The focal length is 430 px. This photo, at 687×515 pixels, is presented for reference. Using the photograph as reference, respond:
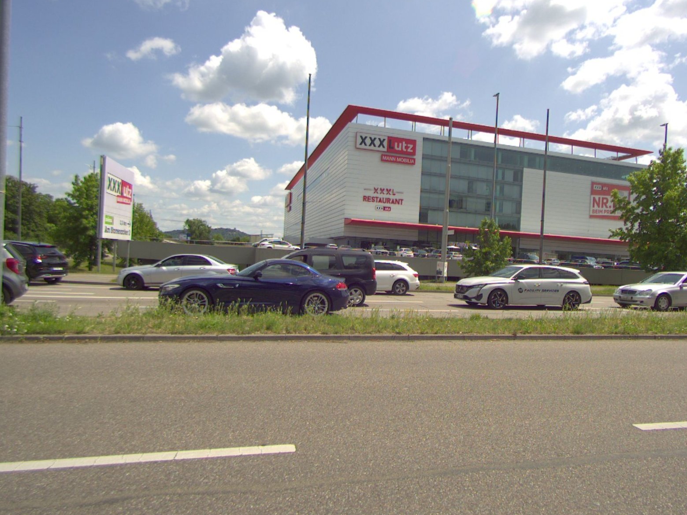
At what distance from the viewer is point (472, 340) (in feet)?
23.4

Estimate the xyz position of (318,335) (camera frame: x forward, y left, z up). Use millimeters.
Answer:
(6762, 388, -1165)

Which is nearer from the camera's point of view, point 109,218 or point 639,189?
point 109,218

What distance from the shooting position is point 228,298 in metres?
9.15

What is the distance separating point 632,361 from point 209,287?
7.60 meters

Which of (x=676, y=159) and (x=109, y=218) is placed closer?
(x=109, y=218)

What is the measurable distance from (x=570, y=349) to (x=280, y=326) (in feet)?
15.2

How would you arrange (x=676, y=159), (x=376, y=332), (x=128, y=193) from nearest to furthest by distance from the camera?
(x=376, y=332) → (x=128, y=193) → (x=676, y=159)

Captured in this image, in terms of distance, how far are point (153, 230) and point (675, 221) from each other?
200ft

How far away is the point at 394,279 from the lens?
1831 centimetres

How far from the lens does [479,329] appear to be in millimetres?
7599

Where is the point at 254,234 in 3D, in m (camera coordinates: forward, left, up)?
(78.52, 15.79, 3.89)

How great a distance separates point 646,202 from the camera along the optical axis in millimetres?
32375

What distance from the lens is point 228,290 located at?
915 centimetres

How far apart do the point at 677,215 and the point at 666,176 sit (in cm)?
310

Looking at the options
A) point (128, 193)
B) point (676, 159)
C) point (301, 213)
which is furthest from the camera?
point (676, 159)

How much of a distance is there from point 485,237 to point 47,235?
35906 millimetres

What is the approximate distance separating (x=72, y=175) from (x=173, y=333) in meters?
38.3

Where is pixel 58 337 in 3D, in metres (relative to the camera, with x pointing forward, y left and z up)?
(6.05, 3.86, -1.05)

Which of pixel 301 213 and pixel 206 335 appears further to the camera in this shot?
pixel 301 213

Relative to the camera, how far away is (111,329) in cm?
652

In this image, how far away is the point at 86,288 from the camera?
16289mm

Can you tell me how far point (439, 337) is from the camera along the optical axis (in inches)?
283
